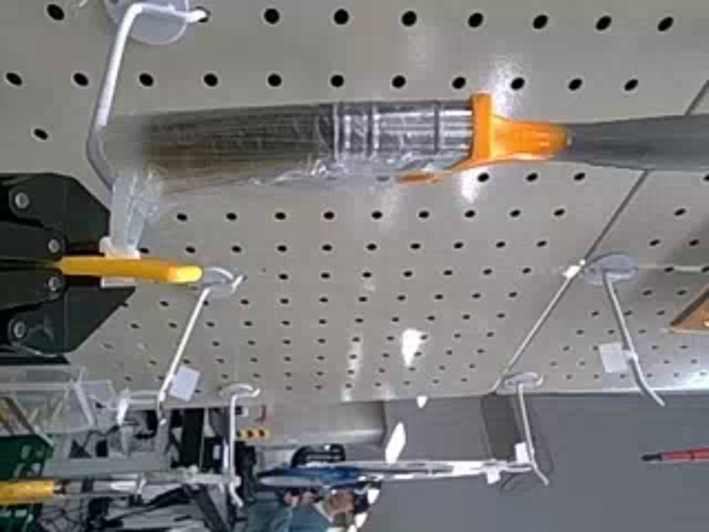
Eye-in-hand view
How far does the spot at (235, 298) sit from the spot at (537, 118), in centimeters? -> 22.5 centimeters
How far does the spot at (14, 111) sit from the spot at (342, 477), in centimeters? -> 35.1 centimeters
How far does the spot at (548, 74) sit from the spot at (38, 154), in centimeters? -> 25.5 centimeters
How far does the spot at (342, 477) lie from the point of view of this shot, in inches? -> The camera is 16.0 inches from the spot at (342, 477).
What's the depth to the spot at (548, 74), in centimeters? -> 23.1 centimeters, roughly.
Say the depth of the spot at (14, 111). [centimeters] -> 21.5 centimeters or so.
